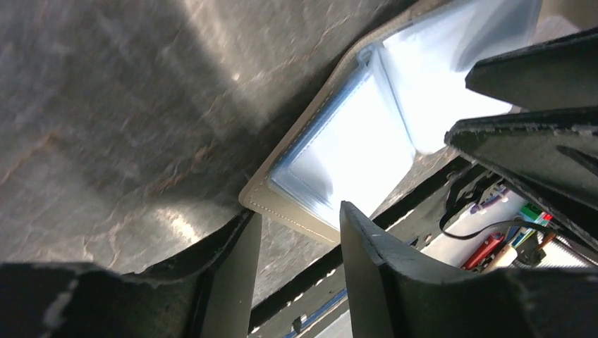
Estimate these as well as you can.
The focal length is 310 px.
Pixel (x=455, y=253) appears at a camera distance of 51.0 centimetres.
The camera sees pixel (x=82, y=234) at a depth of 10.6 centimetres.
Comparing pixel (x=434, y=93) with pixel (x=390, y=232), the nearer to the camera is pixel (x=434, y=93).
Pixel (x=475, y=41) lies at a distance from pixel (x=390, y=232) of about 18.1 centimetres.
The range from the camera to pixel (x=575, y=155) is 9.8 centimetres.
The camera sees pixel (x=475, y=41) at a depth of 13.8 centimetres.
